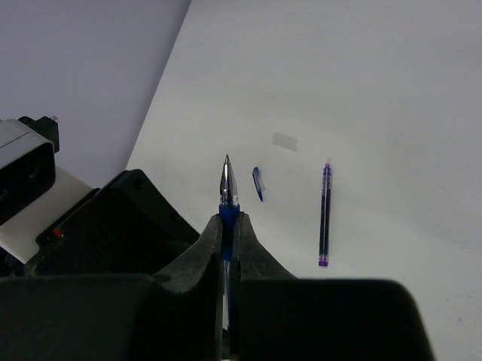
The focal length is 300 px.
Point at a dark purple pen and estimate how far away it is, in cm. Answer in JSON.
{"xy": [327, 171], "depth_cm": 34.0}
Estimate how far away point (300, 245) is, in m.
0.34
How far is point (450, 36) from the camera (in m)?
0.29
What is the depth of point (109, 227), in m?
0.18
